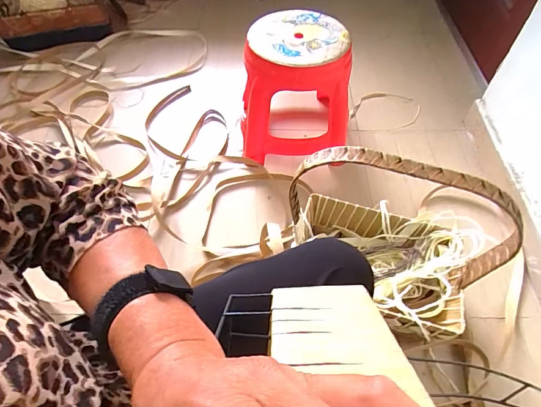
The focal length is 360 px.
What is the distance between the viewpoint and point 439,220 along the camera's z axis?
30.00 inches

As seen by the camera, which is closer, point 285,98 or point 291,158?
point 291,158

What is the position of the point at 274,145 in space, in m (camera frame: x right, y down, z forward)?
(0.011, -0.167, 1.017)

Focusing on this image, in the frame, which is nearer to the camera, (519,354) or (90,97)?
(519,354)

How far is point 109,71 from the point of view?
4.297ft

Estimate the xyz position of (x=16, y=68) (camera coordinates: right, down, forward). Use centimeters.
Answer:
(-95.0, -50.7, 133.5)

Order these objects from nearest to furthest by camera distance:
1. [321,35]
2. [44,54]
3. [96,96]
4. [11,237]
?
[11,237] < [321,35] < [96,96] < [44,54]

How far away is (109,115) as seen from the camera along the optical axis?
1.145 meters

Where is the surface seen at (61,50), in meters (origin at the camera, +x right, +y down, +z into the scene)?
(-0.805, -0.589, 1.369)

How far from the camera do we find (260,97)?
96.3cm

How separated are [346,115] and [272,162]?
0.848 feet

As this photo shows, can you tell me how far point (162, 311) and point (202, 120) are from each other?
1022 millimetres

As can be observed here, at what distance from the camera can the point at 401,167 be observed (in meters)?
0.508

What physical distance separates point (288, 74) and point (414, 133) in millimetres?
559

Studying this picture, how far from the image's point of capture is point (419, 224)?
78.0 centimetres

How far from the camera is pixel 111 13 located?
1436 mm

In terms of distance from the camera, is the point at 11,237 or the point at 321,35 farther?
the point at 321,35

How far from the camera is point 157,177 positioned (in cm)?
103.9

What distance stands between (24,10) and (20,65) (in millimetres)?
201

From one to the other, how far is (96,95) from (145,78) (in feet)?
0.580

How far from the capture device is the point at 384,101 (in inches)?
50.33

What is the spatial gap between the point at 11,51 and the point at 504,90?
1706 mm

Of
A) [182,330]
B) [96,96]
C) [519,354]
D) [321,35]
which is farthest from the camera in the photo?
[96,96]
